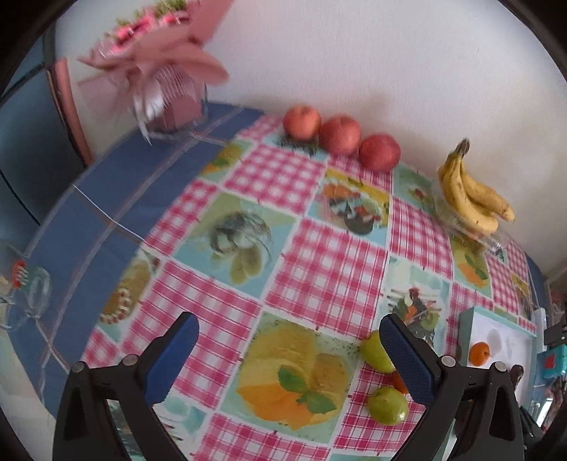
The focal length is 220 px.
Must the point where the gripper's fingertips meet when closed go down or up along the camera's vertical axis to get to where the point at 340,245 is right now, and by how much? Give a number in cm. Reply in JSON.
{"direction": "up", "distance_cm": 4.0}

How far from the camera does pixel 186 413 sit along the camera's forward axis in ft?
0.50

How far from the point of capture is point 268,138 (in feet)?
1.19

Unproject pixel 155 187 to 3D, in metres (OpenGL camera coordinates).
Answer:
(-0.203, 0.096, -0.283)

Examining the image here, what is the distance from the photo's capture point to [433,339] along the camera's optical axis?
219 mm

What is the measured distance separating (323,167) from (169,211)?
24.7 centimetres

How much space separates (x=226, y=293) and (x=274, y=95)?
0.42 m

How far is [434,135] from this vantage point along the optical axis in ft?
1.06

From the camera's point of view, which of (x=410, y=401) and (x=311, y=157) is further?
(x=311, y=157)

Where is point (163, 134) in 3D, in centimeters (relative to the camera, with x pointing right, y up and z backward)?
(-24.8, 23.1, -34.1)

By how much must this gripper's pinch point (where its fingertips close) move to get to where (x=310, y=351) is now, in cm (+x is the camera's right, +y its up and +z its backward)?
(2.4, -6.8, -7.3)

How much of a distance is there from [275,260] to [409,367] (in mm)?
193

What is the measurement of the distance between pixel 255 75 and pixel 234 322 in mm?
483

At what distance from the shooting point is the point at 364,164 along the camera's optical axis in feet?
1.17

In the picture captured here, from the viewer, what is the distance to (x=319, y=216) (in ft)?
0.93

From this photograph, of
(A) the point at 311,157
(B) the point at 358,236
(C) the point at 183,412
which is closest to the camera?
(C) the point at 183,412

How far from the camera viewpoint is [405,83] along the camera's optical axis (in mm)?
272

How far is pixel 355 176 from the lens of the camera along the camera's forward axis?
34.2cm

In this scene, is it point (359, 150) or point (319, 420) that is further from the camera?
point (359, 150)

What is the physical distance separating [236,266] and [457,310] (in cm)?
31.8

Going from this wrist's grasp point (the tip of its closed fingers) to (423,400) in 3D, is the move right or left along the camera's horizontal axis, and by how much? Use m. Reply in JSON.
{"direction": "right", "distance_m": 0.052}

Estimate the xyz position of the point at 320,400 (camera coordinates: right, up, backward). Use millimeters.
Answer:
(33, -150, -178)

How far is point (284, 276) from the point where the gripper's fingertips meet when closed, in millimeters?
110

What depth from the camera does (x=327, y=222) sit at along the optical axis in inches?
11.08

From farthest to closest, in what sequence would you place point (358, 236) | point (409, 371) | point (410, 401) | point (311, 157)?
1. point (311, 157)
2. point (358, 236)
3. point (410, 401)
4. point (409, 371)

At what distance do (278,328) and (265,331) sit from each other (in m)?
0.01
